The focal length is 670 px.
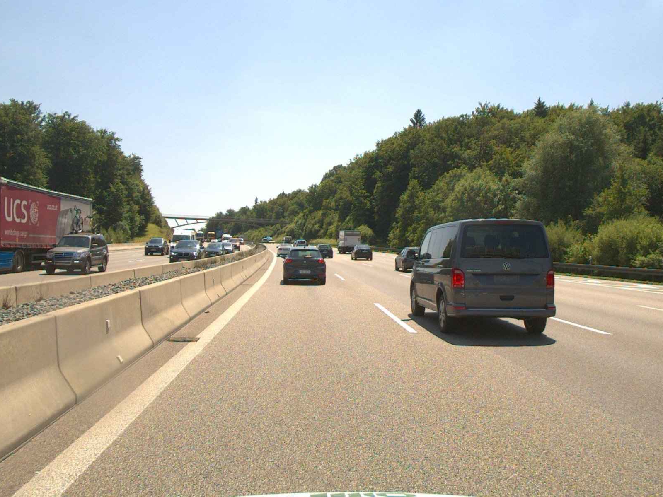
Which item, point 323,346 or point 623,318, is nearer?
point 323,346

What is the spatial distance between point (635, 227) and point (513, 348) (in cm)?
4461

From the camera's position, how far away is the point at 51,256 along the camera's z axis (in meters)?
38.6

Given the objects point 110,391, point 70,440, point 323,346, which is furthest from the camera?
point 323,346

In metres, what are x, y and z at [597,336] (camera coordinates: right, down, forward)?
(4.66, 1.47, 11.77)

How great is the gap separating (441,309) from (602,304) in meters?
8.73

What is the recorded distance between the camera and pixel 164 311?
37.0 ft

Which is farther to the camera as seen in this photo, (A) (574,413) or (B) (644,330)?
(B) (644,330)

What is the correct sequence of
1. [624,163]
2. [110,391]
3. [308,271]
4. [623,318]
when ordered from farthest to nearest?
1. [624,163]
2. [308,271]
3. [623,318]
4. [110,391]

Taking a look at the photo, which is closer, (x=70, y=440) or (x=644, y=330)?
(x=70, y=440)

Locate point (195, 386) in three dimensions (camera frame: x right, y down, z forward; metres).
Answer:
(-1.48, 1.44, 7.30)

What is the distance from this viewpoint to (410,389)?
7.19 metres

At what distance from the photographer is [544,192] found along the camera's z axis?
69.7m

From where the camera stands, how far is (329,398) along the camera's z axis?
6.81 metres

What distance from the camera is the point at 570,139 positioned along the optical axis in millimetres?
65781

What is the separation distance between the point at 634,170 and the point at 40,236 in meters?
57.3

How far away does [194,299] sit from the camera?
47.7 feet

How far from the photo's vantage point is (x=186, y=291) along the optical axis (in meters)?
13.7

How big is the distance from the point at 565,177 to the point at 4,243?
55.6 m

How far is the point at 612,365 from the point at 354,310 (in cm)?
791

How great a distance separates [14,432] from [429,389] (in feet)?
13.7

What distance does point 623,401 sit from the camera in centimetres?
685

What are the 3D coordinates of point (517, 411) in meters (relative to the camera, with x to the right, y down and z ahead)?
(1.75, 1.46, 6.33)
